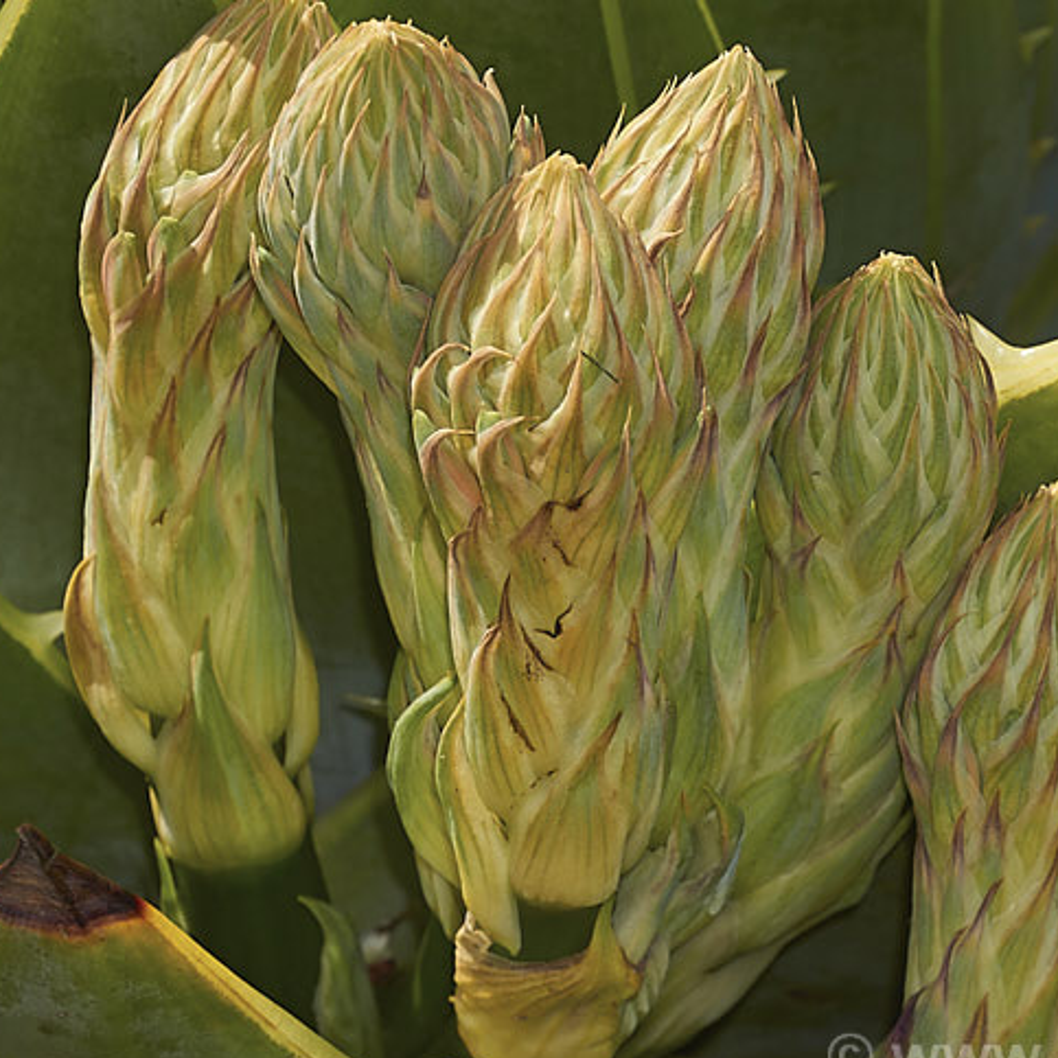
Point (616, 583) — depth (centimeters)? Number only.
37
How far away from the viewer does the green bud @ (380, 263) sit (centimeters)? Number only.
39
How far is point (187, 474) from me, looking through this camera (centimeters)? Number only.
41
Estimate the distance between the camera and point (969, 631). [centimeters] Number only.
41
